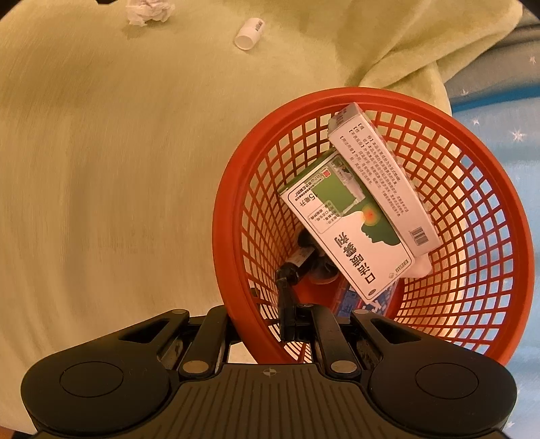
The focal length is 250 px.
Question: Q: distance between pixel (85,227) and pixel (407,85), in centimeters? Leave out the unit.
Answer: 48.4

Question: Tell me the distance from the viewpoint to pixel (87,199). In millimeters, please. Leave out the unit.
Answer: 168

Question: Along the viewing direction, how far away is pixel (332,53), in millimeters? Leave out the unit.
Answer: 350

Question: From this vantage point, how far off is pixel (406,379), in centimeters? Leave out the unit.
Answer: 4.6

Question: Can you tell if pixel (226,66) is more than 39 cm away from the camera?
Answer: No.

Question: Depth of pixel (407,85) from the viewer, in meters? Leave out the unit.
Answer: 0.308

